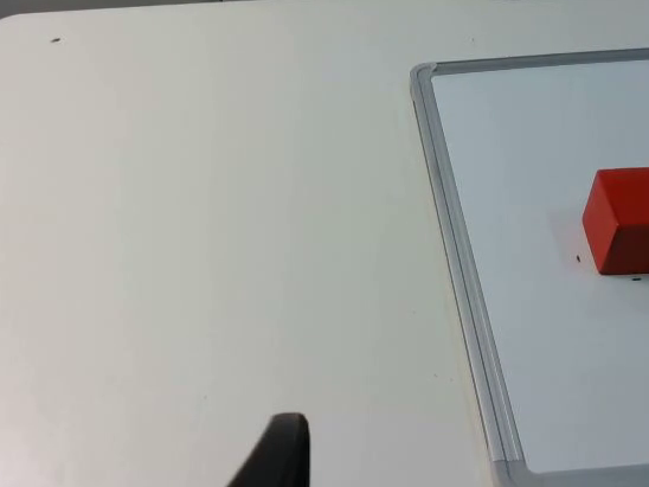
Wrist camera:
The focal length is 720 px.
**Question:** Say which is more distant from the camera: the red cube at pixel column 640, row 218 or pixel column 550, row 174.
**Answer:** That's pixel column 550, row 174.

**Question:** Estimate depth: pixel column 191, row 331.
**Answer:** Roughly 46.7 cm from the viewpoint.

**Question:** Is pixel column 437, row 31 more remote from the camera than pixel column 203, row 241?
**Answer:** yes

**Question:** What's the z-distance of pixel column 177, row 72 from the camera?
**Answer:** 65.6 cm, roughly.

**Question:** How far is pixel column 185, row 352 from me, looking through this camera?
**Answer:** About 45.6 cm.

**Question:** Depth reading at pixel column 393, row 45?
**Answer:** About 67.2 cm.

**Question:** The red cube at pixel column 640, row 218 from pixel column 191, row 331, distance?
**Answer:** It comes to 28.6 cm.

